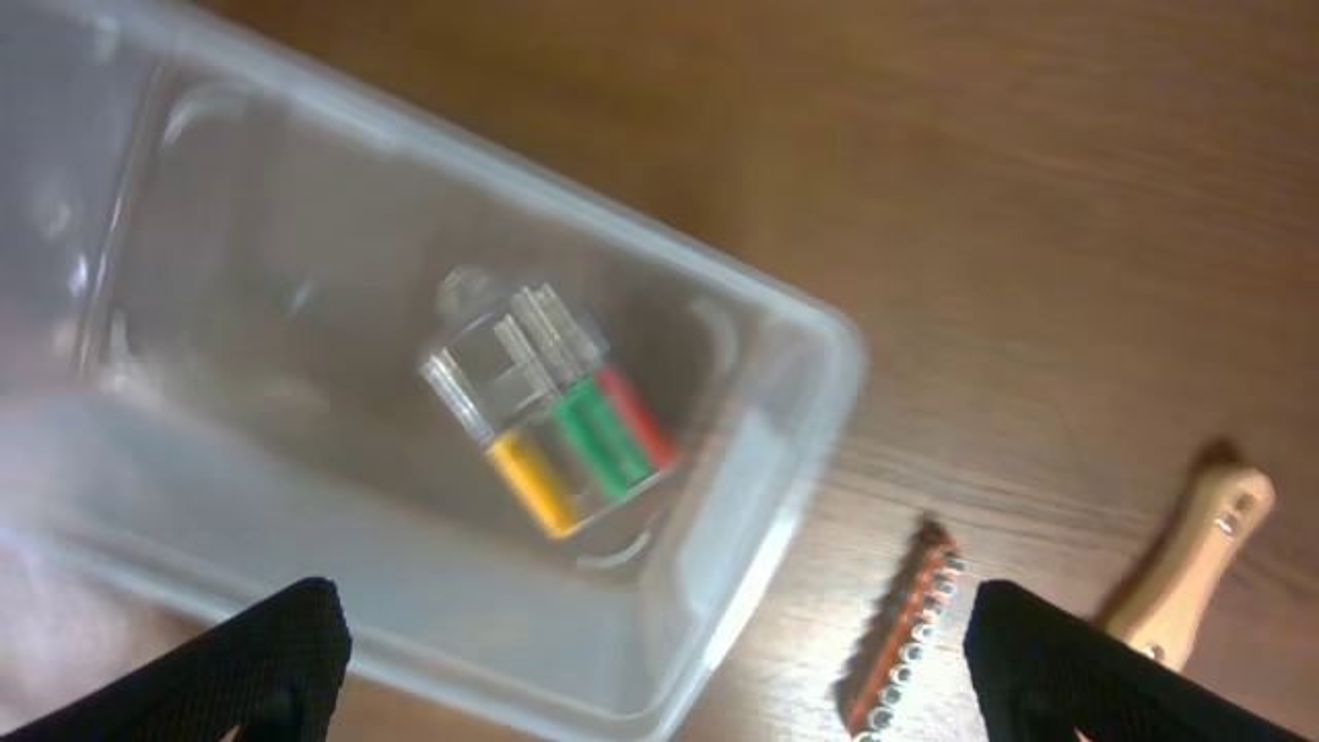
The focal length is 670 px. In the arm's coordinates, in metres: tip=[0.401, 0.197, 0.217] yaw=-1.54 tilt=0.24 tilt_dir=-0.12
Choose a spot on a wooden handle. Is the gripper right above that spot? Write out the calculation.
Wooden handle: pixel (1157, 617)
Where the gripper would land: (639, 349)
Offset right in the image ≈ 0.263 m
Offset up in the image ≈ -0.136 m
Image right, in the arm's axes = (cos(yaw), sin(yaw)) = (cos(-1.54), sin(-1.54)) = (0.031, -1.000)
Image up, in the arm's axes = (-sin(yaw), cos(yaw)) = (1.000, 0.031)
Move = offset right × image right + offset up × image up = 0.263 × (0.031, -1.000) + (-0.136) × (1.000, 0.031) = (-0.128, -0.267) m
Goal = tip + move = (0.401, 0.197) + (-0.128, -0.267) = (0.273, -0.070) m
Length of the move = √((-0.128)² + (-0.267)²) = 0.296 m
Lined up (within 0.02 m)? 0.296 ≥ 0.02, so no
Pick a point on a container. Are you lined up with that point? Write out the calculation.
Container: pixel (250, 209)
Where the gripper would land: (639, 349)
Offset right in the image ≈ -0.177 m
Offset up in the image ≈ 0.065 m
Image right, in the arm's axes = (cos(yaw), sin(yaw)) = (cos(-1.54), sin(-1.54)) = (0.031, -1.000)
Image up, in the arm's axes = (-sin(yaw), cos(yaw)) = (1.000, 0.031)
Move = offset right × image right + offset up × image up = -0.177 × (0.031, -1.000) + 0.065 × (1.000, 0.031) = (0.060, 0.179) m
Goal = tip + move = (0.401, 0.197) + (0.060, 0.179) = (0.461, 0.376) m
Length of the move = √(0.060² + 0.179²) = 0.189 m
Lined up (within 0.02 m)? 0.189 ≥ 0.02, so no
